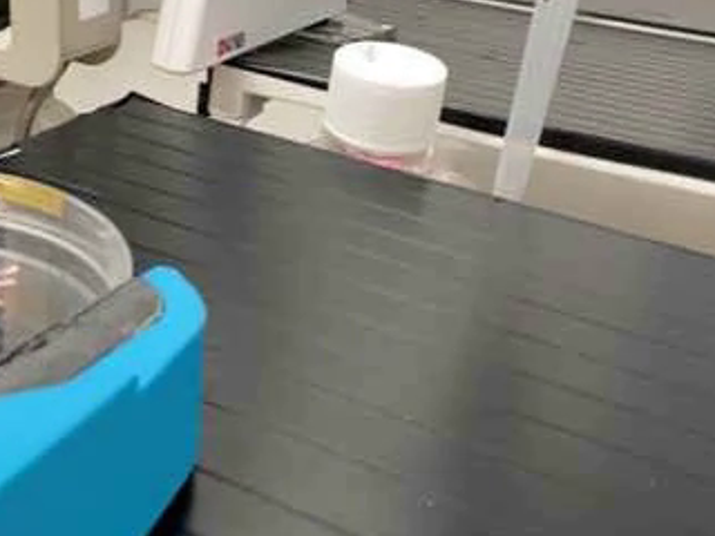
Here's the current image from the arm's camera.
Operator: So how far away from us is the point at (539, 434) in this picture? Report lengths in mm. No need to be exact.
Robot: 204 millimetres.
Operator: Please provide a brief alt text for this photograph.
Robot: A clear round dish beside a gripper part, with a white-capped container in the background.
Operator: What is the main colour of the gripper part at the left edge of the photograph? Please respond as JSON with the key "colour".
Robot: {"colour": "blue"}
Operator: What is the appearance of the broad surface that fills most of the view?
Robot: It is a dark, slightly shiny surface marked with faint parallel lines.
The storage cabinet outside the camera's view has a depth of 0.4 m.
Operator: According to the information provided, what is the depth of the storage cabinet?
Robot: 0.4 m
